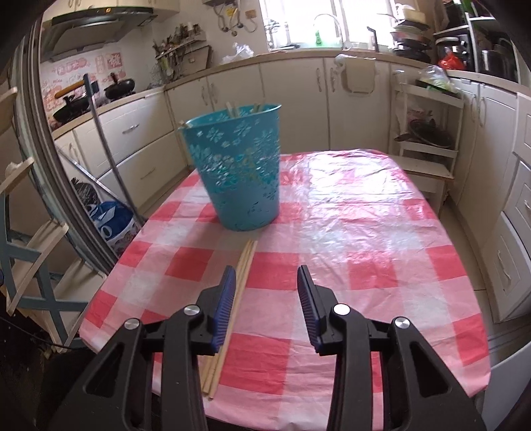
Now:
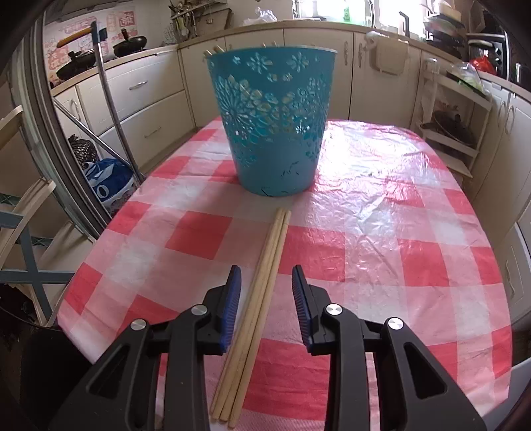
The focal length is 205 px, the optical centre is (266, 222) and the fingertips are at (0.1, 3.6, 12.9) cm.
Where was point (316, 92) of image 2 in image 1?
[261, 148]
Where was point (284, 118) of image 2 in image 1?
[241, 171]
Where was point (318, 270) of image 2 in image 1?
[276, 283]
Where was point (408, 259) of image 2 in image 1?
[355, 267]
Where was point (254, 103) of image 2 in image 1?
[217, 163]
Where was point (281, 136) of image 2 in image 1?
[242, 185]
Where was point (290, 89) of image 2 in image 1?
[241, 150]
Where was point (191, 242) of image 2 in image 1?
[184, 270]
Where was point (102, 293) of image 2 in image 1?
[117, 310]
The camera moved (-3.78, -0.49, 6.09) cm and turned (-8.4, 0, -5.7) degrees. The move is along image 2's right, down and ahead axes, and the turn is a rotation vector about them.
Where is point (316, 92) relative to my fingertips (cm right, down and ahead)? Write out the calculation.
Same point in image 1: (261, 148)
Lens distortion: too large to triangulate
Depth ≈ 14.8 cm
Right of the camera ≈ 4.3 cm
Down from the camera ≈ -11.3 cm
From the fingertips = (right, down, depth) - fingertips = (4.3, -11.3, 14.8) - (0.1, 3.6, 12.9) = (4.2, -14.9, 1.9) cm
Between the fingers? no
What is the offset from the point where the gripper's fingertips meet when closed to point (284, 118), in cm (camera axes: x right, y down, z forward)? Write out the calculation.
Same point in image 1: (241, 171)
Lens distortion: too large to triangulate
Depth ≈ 15.7 cm
Right of the camera ≈ 1.5 cm
Down from the camera ≈ -8.8 cm
From the fingertips = (right, down, depth) - fingertips = (1.5, -8.8, 15.7) - (0.1, 3.6, 12.9) = (1.4, -12.4, 2.8) cm
Between the fingers? no
